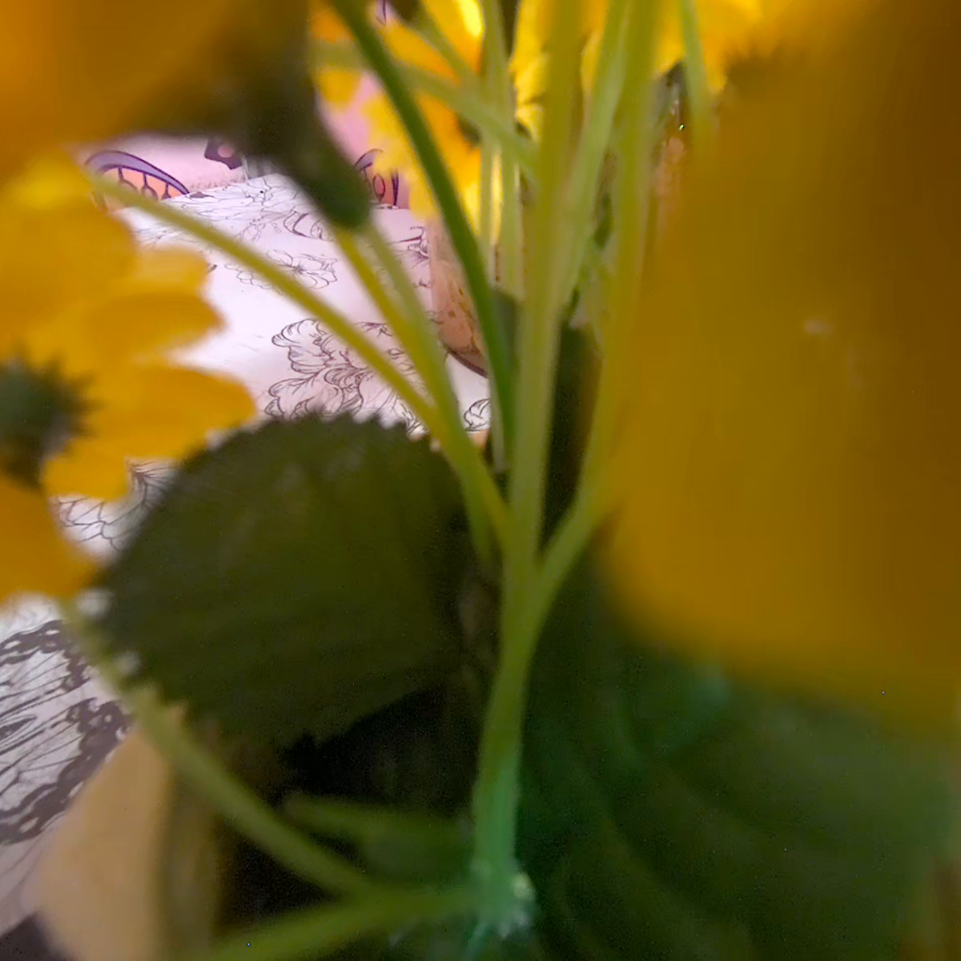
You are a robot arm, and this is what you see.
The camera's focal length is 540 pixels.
Q: Exercise: find the lateral displacement from the fingertips to the sunflower pot at (141, 849). Answer in a sentence.
A: Measured sideways from the fingers, the position of the sunflower pot at (141, 849) is 2.0 inches to the left.
